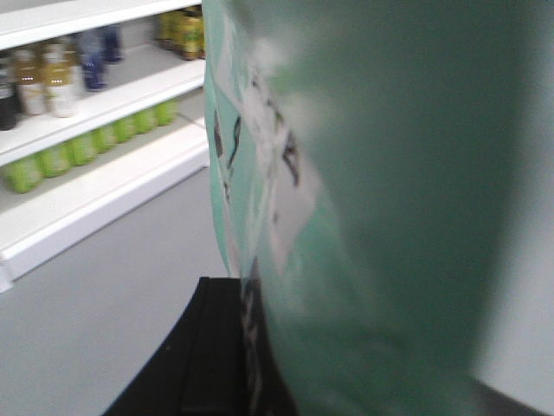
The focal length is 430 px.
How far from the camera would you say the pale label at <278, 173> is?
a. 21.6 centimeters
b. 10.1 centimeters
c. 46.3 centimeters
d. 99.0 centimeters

b

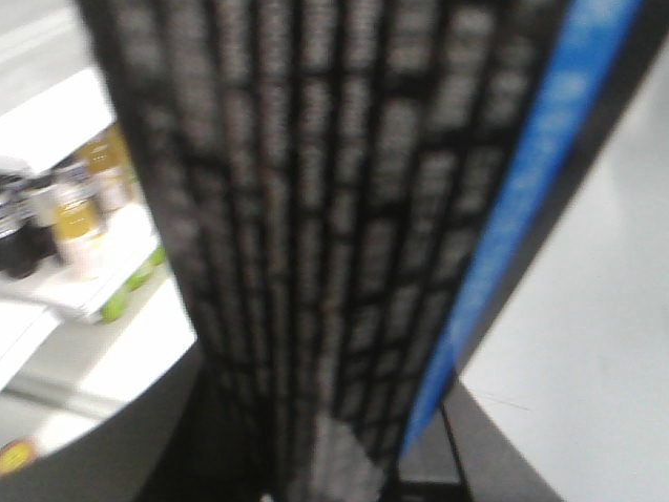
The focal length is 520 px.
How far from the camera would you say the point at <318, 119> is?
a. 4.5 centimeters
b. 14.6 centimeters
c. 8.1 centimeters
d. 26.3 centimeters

a

